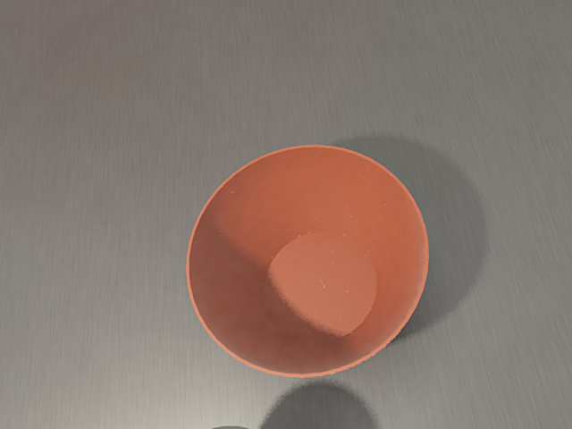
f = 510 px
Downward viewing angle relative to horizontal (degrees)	63°
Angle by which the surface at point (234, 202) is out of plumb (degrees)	16°
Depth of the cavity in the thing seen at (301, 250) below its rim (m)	0.079 meters
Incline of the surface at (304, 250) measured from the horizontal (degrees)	0°
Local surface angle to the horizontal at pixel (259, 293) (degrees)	56°
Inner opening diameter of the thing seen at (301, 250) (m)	0.156 meters
